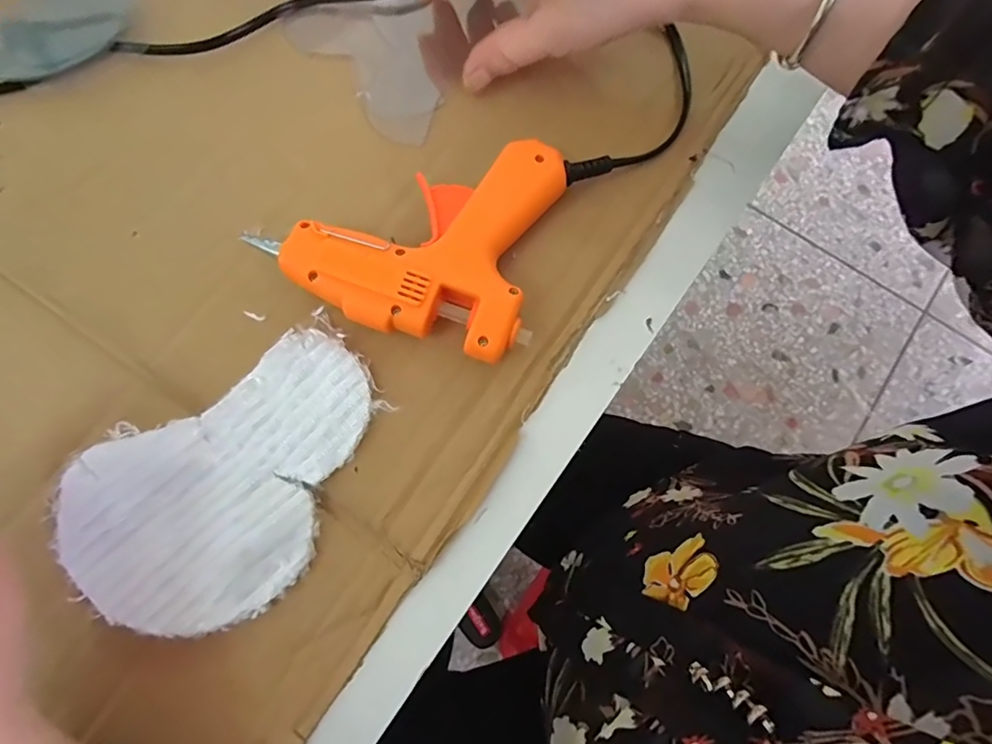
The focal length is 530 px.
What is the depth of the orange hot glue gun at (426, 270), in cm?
25.6
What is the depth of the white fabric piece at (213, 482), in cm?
23.1
